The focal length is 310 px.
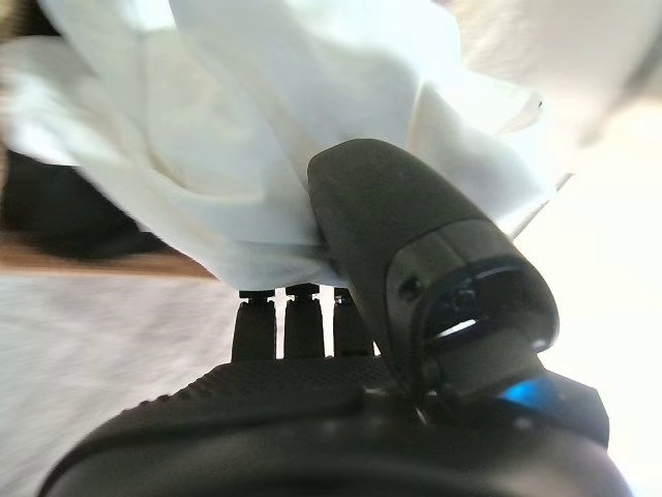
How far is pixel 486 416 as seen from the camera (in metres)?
0.048

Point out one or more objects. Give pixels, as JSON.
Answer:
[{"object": "white garment", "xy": [309, 124]}]

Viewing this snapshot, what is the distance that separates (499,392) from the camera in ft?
0.157
